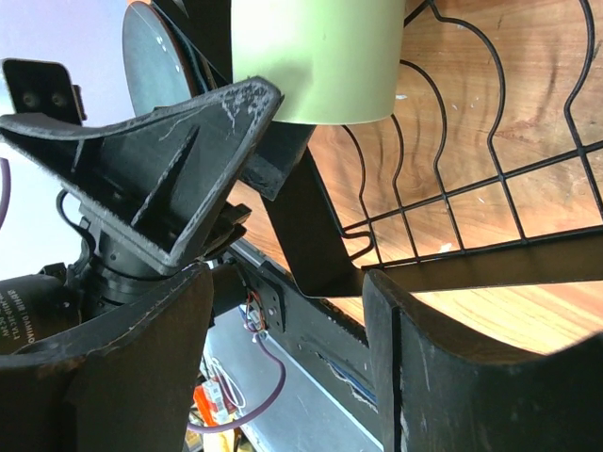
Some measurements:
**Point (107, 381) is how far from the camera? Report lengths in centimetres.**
7.1 cm

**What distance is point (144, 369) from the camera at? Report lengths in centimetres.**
8.7 cm

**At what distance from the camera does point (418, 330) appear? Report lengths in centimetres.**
8.3 cm

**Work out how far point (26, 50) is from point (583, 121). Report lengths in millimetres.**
686 mm

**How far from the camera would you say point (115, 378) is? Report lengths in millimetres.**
73 mm

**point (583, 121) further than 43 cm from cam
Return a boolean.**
false

